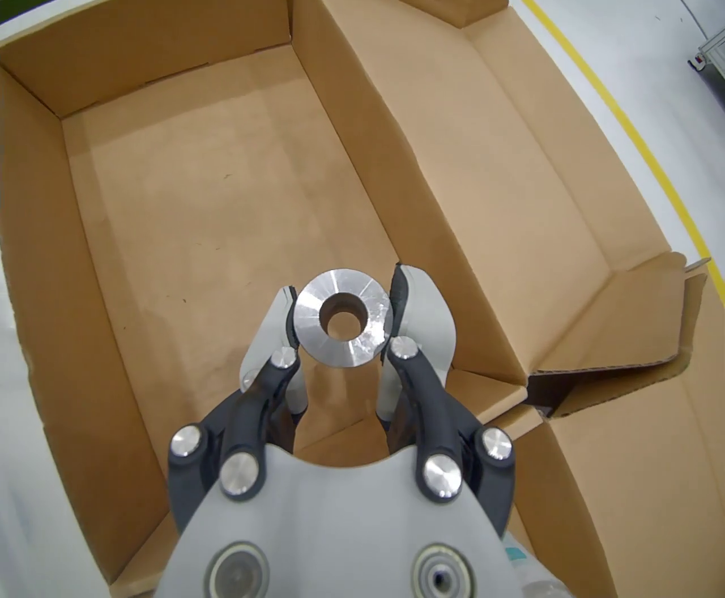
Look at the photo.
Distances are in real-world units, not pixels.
Determine the distance from the spot at pixel (598,390) to the spot at pixel (587,53).
77 inches

What depth would a depth sensor at the camera report for the box at (199,199)?
8 inches

Find which of the spot at pixel (152,569) and the wall at (396,187) lies farther from the camera.
The wall at (396,187)

